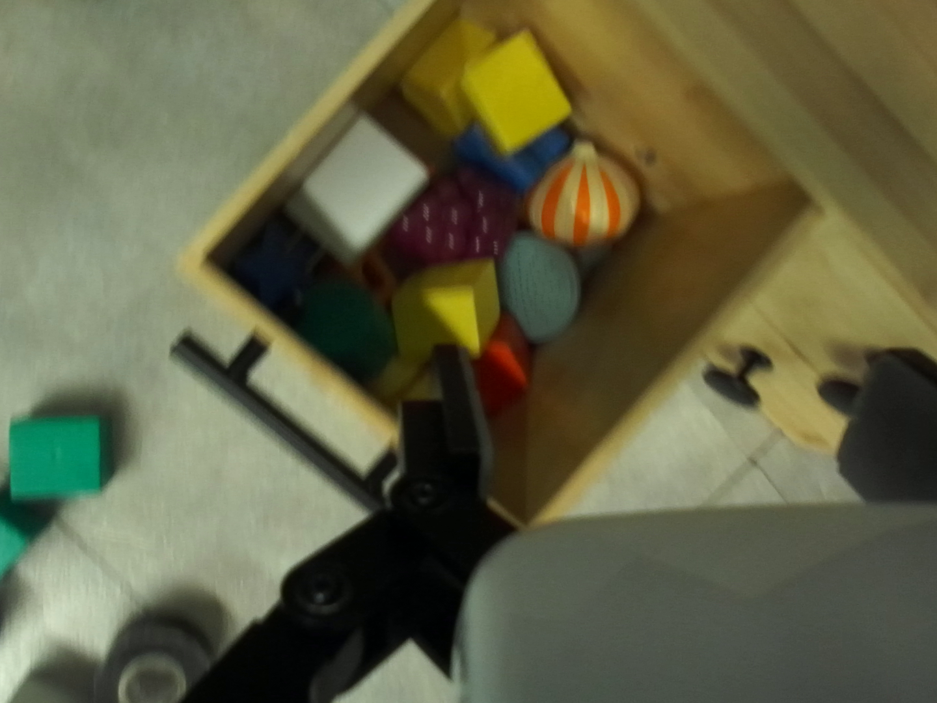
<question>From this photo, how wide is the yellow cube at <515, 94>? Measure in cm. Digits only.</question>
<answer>3.7</answer>
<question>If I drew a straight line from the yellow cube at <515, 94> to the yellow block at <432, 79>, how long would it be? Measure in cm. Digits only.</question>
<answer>4.9</answer>
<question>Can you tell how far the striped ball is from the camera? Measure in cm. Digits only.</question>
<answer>32.7</answer>
